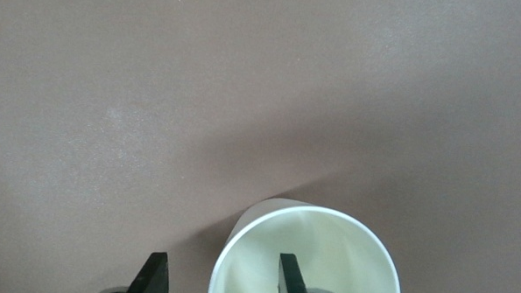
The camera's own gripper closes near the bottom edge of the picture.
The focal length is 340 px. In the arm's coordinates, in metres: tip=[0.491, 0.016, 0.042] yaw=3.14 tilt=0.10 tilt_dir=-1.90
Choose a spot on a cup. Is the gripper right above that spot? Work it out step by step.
Cup: pixel (344, 260)
Going straight down, the gripper lands at: (222, 282)
Error right in the picture ≈ 0.066 m
Error up in the picture ≈ 0.004 m
Picture right, in the arm's axes = (cos(yaw), sin(yaw)) = (cos(3.14), sin(3.14)) = (-1.000, 0.002)
Picture up, in the arm's axes = (-sin(yaw), cos(yaw)) = (-0.002, -1.000)
Move = error right · picture right + error up · picture up = 0.066 · (-1.000, 0.002) + 0.004 · (-0.002, -1.000) = (-0.066, -0.004) m
Target = tip + move = (0.491, 0.016) + (-0.066, -0.004) = (0.425, 0.012) m
Distance to move = √((-0.066)² + (-0.004)²) = 0.066 m
Lined up (within 0.02 m)? 0.066 ≥ 0.02, so no
